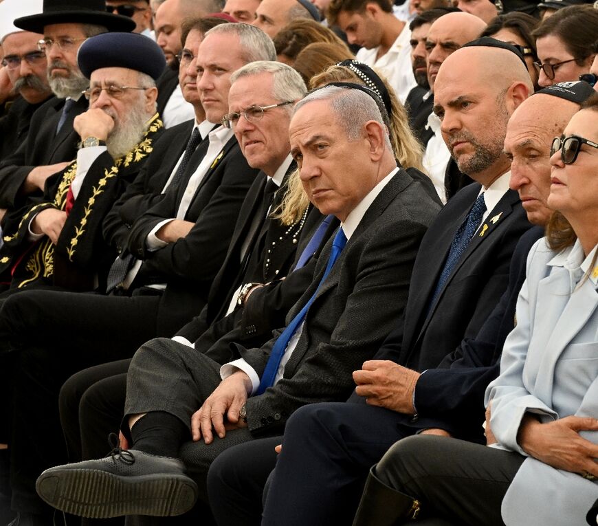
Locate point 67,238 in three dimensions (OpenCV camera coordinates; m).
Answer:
(-1.34, -0.14, 12.64)

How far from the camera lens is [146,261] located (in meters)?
11.1

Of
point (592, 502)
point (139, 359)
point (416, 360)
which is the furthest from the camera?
point (139, 359)

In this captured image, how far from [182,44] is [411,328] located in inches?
277

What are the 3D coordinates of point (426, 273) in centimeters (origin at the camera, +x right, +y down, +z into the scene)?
(43, 3, 732)

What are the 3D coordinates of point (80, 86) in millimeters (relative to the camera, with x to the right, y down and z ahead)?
(-1548, -1253, 15523)

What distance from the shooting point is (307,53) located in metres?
11.1

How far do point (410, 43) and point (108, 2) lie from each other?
516cm

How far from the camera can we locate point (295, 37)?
12.4m

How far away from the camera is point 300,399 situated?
24.6 feet

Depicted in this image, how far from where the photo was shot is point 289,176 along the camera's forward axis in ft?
32.2

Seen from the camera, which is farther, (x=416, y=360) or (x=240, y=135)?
(x=240, y=135)

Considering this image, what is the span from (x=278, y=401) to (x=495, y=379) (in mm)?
1599

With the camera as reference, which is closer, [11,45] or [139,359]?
[139,359]

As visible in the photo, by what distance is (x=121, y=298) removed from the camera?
11.3 m

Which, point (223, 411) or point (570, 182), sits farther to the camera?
point (223, 411)

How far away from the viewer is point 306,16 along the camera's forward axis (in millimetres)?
15133

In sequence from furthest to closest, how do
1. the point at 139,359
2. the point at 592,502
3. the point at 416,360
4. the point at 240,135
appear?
the point at 240,135, the point at 139,359, the point at 416,360, the point at 592,502

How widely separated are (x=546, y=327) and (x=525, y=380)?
175 mm

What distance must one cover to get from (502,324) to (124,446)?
2.27 m

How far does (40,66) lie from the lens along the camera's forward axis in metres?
17.0

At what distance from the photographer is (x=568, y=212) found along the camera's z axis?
586 cm

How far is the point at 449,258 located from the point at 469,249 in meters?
0.27
